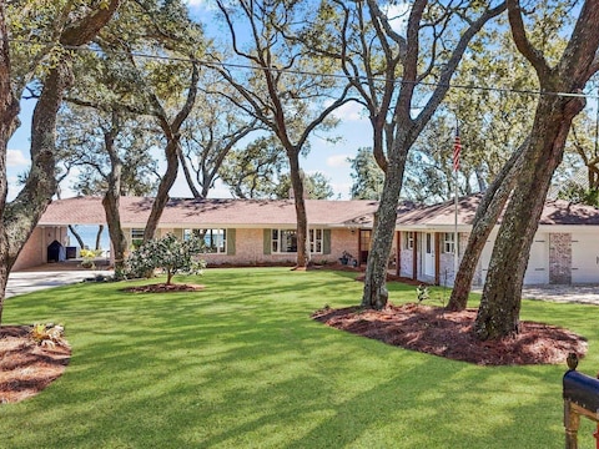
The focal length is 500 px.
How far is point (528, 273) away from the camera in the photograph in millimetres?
16132

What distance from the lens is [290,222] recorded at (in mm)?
25494

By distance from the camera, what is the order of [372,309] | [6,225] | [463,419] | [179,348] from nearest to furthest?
[463,419] < [6,225] < [179,348] < [372,309]

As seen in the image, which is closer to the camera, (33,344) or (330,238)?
(33,344)

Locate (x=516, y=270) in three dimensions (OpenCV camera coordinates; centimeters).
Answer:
(326, 69, 726)

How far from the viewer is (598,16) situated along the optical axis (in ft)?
21.9

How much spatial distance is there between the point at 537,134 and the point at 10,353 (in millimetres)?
7877

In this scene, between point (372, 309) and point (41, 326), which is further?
point (372, 309)

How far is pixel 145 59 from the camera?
50.5 feet

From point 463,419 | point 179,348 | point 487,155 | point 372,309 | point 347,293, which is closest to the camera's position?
point 463,419

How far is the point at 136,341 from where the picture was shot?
27.0 feet

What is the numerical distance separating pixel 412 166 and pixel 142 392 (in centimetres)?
3551

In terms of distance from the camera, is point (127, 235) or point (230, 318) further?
point (127, 235)

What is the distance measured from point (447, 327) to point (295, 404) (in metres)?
4.01

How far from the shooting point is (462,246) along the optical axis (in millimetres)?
15517

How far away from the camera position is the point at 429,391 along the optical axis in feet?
17.9

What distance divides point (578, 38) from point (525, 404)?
17.0 feet

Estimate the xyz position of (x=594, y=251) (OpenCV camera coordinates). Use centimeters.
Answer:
(1021, 93, 1646)

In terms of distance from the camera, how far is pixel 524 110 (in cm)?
2176

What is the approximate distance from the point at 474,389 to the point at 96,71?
11.8 m

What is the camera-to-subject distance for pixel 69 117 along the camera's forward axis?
25.4 metres

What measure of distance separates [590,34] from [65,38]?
7786mm

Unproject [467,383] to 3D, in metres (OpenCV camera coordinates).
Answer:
(1.98, 1.87, 5.70)
